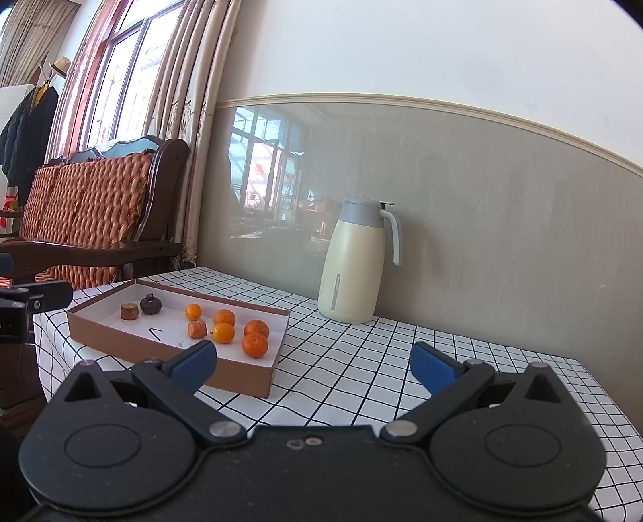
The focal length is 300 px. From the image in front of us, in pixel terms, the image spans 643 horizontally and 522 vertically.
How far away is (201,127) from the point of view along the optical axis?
86.0cm

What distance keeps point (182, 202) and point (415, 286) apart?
0.767 metres

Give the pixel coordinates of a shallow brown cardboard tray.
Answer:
(169,355)

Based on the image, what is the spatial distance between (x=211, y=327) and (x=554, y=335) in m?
0.822

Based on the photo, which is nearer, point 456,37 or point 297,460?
point 297,460

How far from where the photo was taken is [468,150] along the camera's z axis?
24.88 inches

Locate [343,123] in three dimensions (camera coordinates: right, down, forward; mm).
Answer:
(83, -410, 746)

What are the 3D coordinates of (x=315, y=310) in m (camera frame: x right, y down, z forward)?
(0.004, 0.090, 0.716)

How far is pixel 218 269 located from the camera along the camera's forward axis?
0.961m

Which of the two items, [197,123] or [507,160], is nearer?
[507,160]

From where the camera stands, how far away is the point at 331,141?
0.767 m

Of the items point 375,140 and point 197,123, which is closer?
point 375,140

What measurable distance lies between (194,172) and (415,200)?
0.687m

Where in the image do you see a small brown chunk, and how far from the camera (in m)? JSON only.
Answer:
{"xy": [130, 310], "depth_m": 0.463}

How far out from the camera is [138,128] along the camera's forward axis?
49.44 inches

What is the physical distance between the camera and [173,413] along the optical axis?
0.196 feet

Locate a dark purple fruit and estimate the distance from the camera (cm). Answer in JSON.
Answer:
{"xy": [151, 305], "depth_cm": 50.6}

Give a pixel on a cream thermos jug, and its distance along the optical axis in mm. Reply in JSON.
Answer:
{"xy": [354, 261], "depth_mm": 635}

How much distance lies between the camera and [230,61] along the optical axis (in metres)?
0.881

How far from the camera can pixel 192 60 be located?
0.829 m

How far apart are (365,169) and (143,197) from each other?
670 mm
